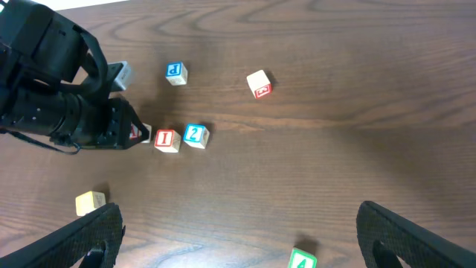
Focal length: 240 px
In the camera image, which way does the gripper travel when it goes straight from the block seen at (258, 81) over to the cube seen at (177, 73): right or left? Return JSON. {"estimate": "left"}
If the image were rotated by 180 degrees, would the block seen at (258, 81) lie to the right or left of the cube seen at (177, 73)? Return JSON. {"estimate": "left"}
